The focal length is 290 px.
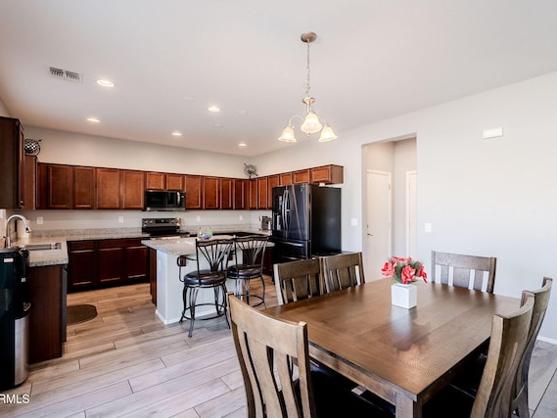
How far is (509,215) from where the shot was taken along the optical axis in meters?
3.17

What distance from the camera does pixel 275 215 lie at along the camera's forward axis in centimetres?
533

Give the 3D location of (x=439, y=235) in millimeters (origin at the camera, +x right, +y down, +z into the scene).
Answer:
(2047, 337, 3719)

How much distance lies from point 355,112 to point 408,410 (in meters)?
3.68

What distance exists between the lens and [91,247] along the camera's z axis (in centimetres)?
468

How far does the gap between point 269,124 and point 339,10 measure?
266 centimetres

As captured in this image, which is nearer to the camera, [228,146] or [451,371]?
[451,371]

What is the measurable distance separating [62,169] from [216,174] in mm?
2954

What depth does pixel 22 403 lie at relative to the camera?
6.46 ft

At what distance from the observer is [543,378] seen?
7.71ft

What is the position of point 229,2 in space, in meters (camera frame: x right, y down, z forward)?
(-0.33, -1.38, 1.91)

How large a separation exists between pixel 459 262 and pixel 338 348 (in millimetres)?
1699

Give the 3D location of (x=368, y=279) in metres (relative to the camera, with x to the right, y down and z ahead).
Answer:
(1.54, 1.21, 4.97)

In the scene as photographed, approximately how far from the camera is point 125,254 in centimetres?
498

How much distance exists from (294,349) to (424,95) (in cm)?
348

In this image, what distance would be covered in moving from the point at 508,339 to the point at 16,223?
5.97 meters

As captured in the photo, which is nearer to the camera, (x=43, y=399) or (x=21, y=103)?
(x=43, y=399)

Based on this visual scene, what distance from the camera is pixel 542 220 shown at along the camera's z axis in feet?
9.72

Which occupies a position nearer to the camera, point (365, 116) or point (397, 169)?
point (365, 116)

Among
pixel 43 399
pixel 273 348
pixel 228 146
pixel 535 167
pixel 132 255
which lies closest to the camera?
pixel 273 348

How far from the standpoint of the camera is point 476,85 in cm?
317

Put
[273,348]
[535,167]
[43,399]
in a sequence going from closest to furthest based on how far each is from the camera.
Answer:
[273,348] → [43,399] → [535,167]

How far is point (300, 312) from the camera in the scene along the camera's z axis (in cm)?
167
